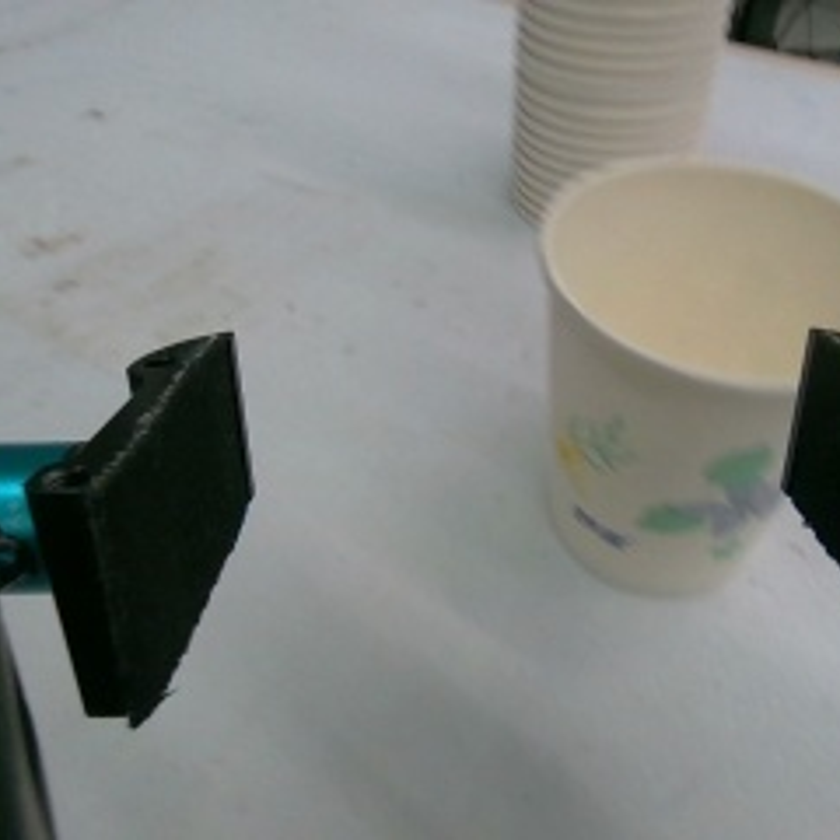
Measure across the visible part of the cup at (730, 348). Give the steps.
Physical size ≈ 9.0 cm
Edges: (723, 164), (740, 563)
Size in the image = sqrt((740 - 723)^2 + (563 - 164)^2) = 399 px
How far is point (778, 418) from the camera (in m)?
0.136
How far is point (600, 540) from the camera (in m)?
0.175
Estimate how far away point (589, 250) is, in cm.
17.4
